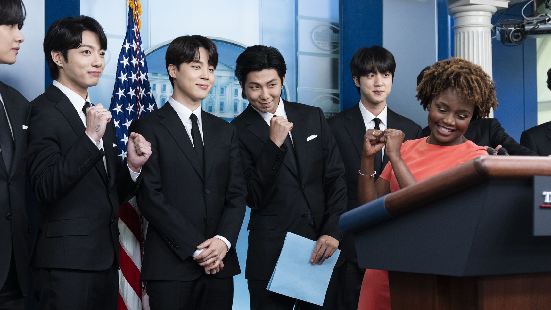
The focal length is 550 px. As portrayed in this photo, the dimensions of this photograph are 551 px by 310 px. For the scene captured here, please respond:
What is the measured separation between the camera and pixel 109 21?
3.89 meters

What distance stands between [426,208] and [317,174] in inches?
69.6

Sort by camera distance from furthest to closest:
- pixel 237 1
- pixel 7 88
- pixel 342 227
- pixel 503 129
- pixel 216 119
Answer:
1. pixel 237 1
2. pixel 503 129
3. pixel 216 119
4. pixel 7 88
5. pixel 342 227

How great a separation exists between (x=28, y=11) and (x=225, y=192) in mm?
1578

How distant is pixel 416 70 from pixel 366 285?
10.4 ft

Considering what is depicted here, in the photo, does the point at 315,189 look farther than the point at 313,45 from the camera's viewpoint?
No

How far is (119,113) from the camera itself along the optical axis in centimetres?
314

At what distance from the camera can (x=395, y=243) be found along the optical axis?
1118 mm

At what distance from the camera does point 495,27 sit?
5327 mm

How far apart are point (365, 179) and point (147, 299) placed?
1629 millimetres

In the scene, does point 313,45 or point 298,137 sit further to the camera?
point 313,45

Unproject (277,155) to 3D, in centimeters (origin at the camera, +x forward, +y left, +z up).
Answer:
(257, -1, 0)

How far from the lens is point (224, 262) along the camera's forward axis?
2.47m

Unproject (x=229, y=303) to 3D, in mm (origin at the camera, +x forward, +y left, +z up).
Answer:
(2508, 210, -682)

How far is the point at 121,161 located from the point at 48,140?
31.1 inches

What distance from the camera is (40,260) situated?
2.12 meters

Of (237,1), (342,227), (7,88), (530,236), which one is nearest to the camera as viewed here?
(530,236)

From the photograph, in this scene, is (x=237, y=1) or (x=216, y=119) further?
(x=237, y=1)

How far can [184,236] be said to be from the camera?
2.33 metres

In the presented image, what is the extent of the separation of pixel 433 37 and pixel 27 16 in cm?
312

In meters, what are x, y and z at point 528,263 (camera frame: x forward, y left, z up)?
(0.99, -0.46, -0.20)

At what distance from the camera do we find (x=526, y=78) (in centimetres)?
611

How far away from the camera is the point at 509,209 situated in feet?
3.05
